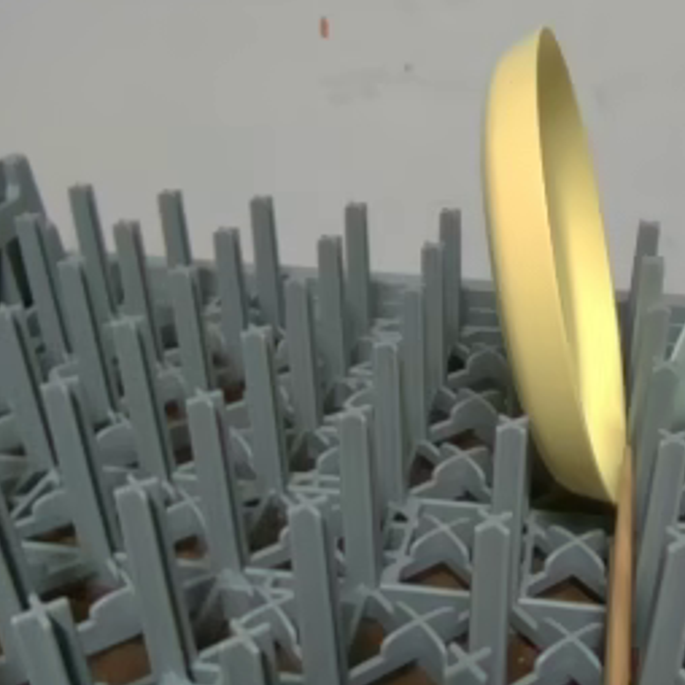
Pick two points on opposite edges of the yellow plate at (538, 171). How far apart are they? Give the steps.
True span ≈ 16.3 cm
Opposite edges: (517, 45), (585, 496)
Span in the image = √((585 − 517)² + (496 − 45)²) = 456 px
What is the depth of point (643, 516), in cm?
34.3
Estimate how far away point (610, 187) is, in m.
0.568
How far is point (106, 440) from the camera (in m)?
0.402
